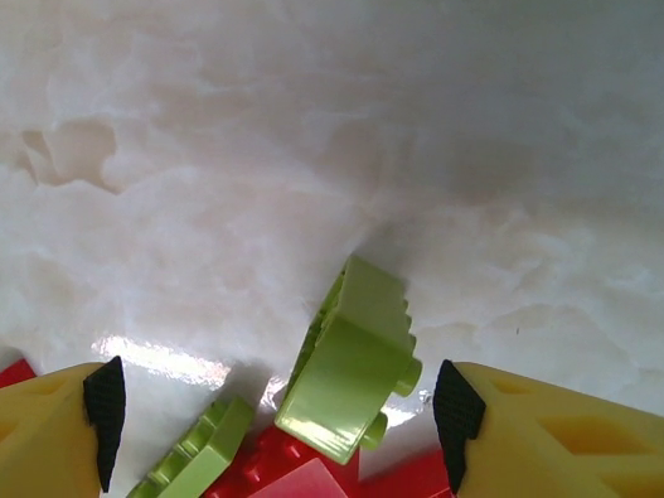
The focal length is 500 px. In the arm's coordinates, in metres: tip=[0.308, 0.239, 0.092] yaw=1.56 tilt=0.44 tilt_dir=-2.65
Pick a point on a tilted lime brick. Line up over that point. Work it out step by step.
Tilted lime brick: at (357, 353)
Where the gripper would land: (324, 293)
Offset right in the image: about 0.012 m
Offset up in the image: about -0.005 m
Image right, in the arm's axes = (cos(yaw), sin(yaw)) = (cos(1.56), sin(1.56)) = (0.011, 1.000)
Image up, in the arm's axes = (-sin(yaw), cos(yaw)) = (-1.000, 0.011)
Move = offset right * image right + offset up * image up = 0.012 * (0.011, 1.000) + (-0.005) * (-1.000, 0.011) = (0.005, 0.012) m
Target = tip + move = (0.308, 0.239) + (0.005, 0.012) = (0.313, 0.251) m
Distance to move = sqrt(0.005^2 + 0.012^2) = 0.013 m
Already lined up (within 0.02 m)? 0.013 < 0.02, so yes
